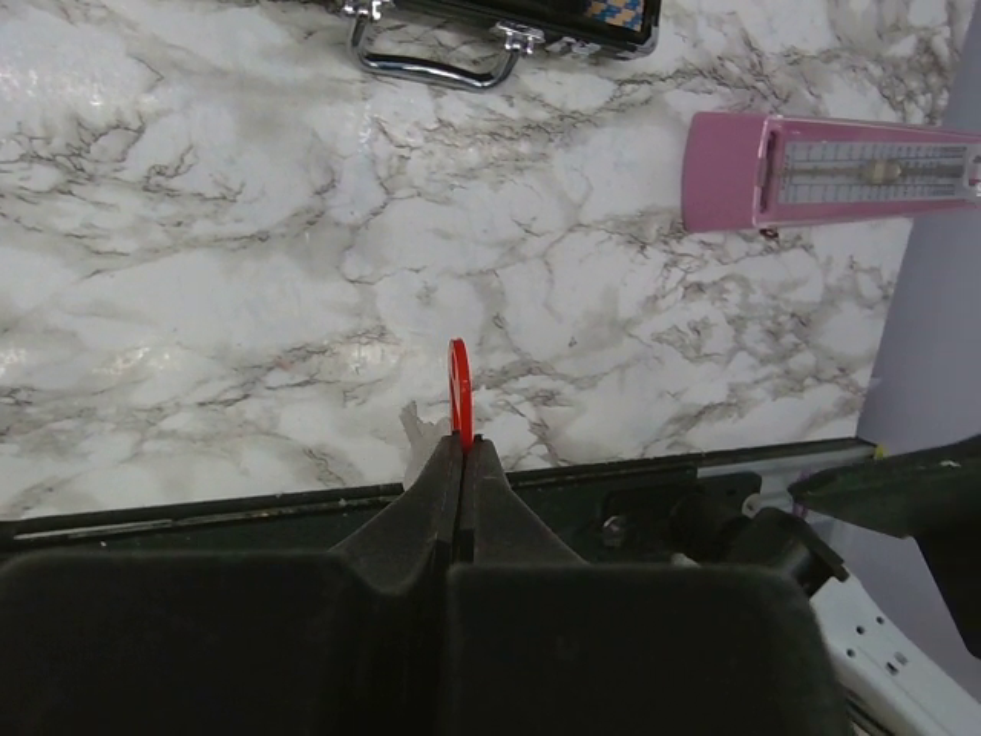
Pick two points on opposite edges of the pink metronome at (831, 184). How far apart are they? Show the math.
Actual size ≈ 6.6 cm
Edge pixels: (831, 120), (831, 221)
Apparent size = 221 - 120 = 101 px
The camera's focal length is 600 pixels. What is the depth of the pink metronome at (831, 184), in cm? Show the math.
Depth = focal length · actual size / apparent size = 600 · 6.6 / 101 = 39.2 cm
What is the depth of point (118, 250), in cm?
32.9
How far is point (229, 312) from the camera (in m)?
0.362
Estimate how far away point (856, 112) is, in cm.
55.0
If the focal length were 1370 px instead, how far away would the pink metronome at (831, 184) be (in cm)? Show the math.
Depth = focal length · actual size / apparent size = 1370 · 6.6 / 101 = 89.5 cm
